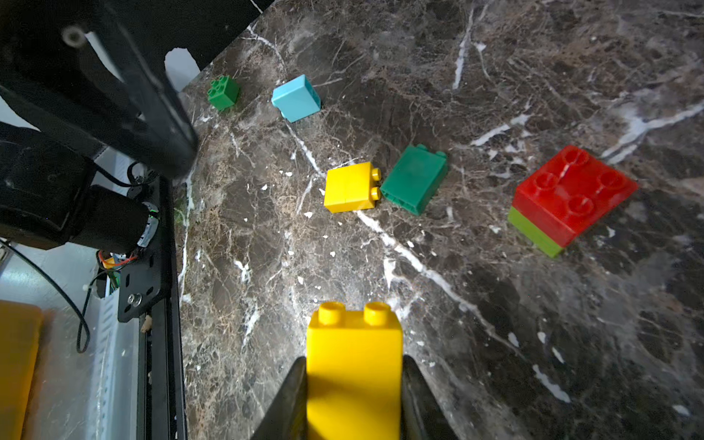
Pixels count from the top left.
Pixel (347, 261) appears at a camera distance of 7.6 in.
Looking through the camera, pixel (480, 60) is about 8.2 in away.
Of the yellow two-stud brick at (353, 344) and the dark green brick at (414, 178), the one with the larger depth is the dark green brick.
